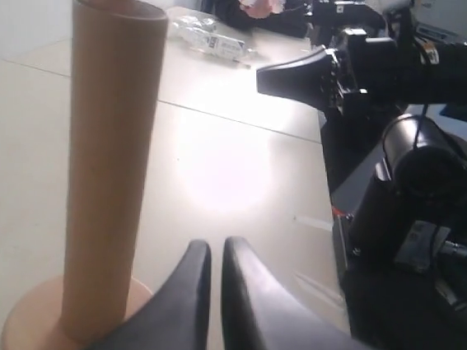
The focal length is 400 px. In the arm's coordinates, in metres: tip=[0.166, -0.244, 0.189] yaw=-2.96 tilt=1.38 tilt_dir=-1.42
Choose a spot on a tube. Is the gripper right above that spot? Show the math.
Tube: at (111, 163)
Where the gripper would land: below the picture
Gap right in the picture ≈ -0.057 m
Gap up in the picture ≈ 0.117 m
Picture right, in the arm's axes = (cos(yaw), sin(yaw)) = (cos(-2.96), sin(-2.96)) = (-0.984, -0.181)
Picture up, in the arm's axes = (-sin(yaw), cos(yaw)) = (0.181, -0.984)
Move = gap right * picture right + gap up * picture up = -0.057 * (-0.984, -0.181) + 0.117 * (0.181, -0.984) = (0.077, -0.105) m
New position = tip + move = (0.166, -0.244) + (0.077, -0.105) = (0.243, -0.349) m
Distance to move = sqrt(0.077^2 + (-0.105)^2) = 0.130 m
Lined up (within 0.02 m)? 0.130 >= 0.02, so no
